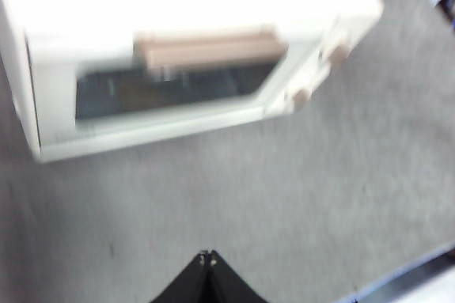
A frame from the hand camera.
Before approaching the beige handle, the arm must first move 10 millimeters left and 74 millimeters up.
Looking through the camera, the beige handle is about 281 millimeters away.
